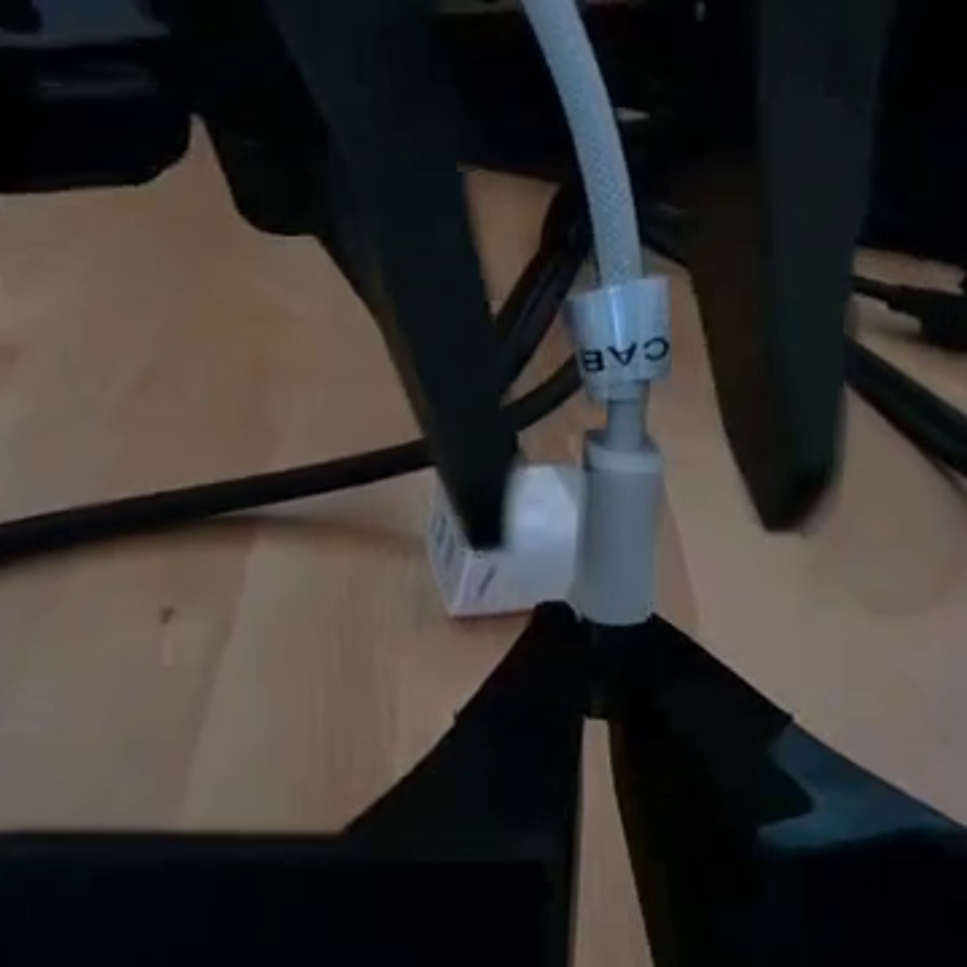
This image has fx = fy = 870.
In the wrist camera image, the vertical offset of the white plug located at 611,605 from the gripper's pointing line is 0.9cm up.
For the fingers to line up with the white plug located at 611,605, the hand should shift 0.2cm to the right.
